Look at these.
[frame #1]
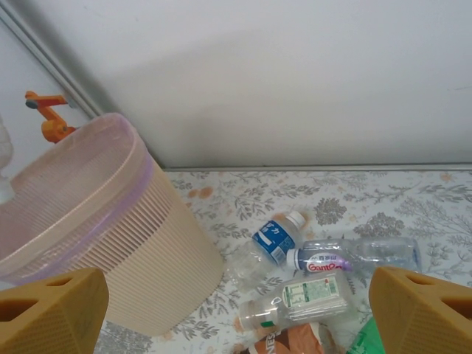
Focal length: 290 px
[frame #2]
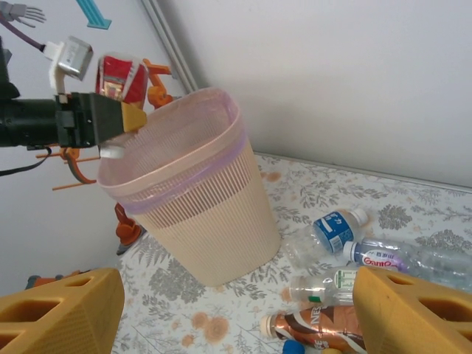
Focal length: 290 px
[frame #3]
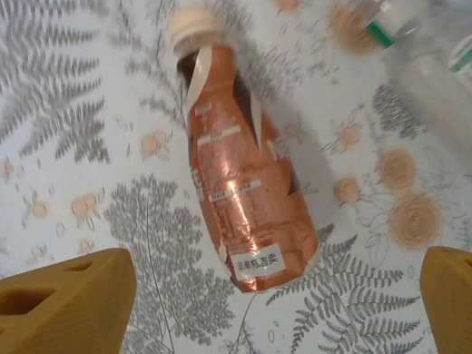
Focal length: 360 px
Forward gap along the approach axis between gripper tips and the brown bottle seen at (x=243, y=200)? 82 millimetres
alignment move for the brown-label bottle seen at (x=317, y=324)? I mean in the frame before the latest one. 111 millimetres right, then 290 millimetres down
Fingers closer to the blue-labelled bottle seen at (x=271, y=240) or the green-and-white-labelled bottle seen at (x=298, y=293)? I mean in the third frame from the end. the green-and-white-labelled bottle
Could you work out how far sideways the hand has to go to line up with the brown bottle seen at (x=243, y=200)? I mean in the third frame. 17 millimetres left
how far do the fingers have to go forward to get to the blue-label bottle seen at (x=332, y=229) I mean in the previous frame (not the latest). 345 millimetres
